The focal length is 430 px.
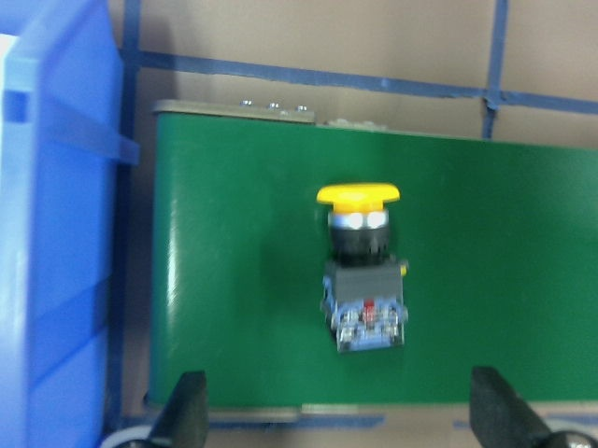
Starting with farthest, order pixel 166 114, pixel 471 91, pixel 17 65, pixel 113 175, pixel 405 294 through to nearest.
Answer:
1. pixel 471 91
2. pixel 113 175
3. pixel 405 294
4. pixel 166 114
5. pixel 17 65

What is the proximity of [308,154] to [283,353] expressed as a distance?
103mm

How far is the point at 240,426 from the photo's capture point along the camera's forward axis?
0.30 meters

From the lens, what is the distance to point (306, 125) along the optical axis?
0.22m

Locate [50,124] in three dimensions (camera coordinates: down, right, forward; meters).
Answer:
(-0.035, -0.088, 0.151)

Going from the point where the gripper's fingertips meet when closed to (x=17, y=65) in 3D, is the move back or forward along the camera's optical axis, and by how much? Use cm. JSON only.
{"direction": "back", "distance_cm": 2.2}

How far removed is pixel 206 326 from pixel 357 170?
11.1 centimetres

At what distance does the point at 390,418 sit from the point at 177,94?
26.7 cm

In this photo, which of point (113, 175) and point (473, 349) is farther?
point (113, 175)

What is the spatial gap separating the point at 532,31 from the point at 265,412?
31.0 centimetres

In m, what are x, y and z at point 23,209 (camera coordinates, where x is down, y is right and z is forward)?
(-0.005, -0.090, 0.141)

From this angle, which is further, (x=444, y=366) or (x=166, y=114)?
(x=444, y=366)

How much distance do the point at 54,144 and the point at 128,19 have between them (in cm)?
14.6

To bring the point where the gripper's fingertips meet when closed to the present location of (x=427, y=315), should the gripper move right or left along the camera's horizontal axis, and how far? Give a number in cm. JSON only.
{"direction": "right", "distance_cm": 5.6}

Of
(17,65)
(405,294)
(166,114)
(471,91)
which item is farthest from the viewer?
(471,91)

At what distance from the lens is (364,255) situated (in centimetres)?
21.5

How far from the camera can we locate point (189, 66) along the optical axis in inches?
10.99

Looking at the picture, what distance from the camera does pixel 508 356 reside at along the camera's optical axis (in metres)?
0.24

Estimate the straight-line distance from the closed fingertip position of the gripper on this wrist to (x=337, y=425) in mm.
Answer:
169

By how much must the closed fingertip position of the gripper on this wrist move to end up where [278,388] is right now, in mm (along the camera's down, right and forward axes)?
(27, -24, 64)

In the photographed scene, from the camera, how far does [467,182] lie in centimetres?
23.7

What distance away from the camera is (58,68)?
6.11 inches

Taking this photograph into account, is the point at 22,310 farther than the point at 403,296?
No

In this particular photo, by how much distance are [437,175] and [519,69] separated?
5.48 inches

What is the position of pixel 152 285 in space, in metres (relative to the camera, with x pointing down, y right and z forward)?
(0.030, -0.075, 0.219)

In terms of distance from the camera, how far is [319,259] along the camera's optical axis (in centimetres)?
22.5

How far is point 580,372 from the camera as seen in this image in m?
0.25
